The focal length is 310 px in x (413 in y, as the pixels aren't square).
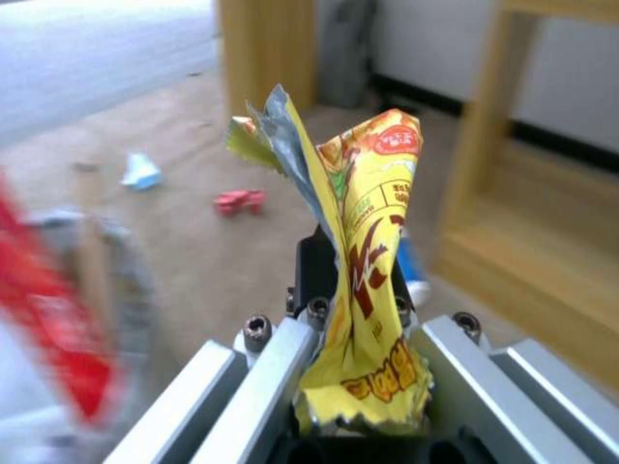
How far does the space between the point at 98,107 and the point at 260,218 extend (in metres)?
0.895

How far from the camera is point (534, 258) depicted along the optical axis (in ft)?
1.825

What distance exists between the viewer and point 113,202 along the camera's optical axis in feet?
2.734

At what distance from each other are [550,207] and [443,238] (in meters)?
0.251

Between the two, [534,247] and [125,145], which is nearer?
[534,247]

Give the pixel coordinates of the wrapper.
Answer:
[367,212]

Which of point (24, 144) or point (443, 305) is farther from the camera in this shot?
point (24, 144)

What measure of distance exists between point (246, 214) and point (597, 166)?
101.4cm

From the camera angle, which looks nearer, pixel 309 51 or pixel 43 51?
pixel 309 51

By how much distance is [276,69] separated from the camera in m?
1.036

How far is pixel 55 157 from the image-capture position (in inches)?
38.54

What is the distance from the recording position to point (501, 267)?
54.9 cm

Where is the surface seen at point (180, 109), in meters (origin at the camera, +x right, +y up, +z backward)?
(-0.496, 0.347, -1.193)

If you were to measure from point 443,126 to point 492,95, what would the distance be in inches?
24.06

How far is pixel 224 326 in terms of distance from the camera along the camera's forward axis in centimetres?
58.8

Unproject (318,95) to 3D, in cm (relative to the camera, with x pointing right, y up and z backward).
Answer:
(3.5, 39.5, -121.7)

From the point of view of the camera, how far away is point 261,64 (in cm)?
98.2

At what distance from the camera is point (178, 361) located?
0.545 metres
